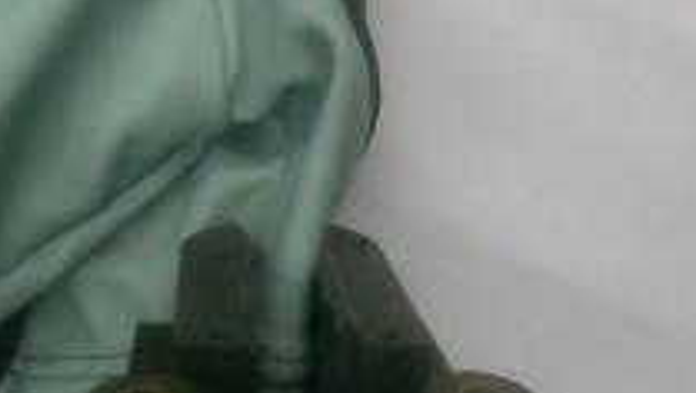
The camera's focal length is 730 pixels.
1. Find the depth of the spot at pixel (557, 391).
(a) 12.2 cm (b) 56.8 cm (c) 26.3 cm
(a) 12.2 cm
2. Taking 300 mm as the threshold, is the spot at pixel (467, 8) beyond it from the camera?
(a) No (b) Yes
(a) No
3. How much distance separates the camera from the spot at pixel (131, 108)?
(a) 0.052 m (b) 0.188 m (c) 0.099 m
(c) 0.099 m
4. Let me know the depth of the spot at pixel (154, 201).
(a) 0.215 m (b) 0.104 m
(b) 0.104 m
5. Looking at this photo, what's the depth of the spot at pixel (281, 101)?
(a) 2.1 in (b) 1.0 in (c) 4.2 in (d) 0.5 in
(c) 4.2 in
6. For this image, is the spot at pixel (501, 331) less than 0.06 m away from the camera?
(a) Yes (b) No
(b) No
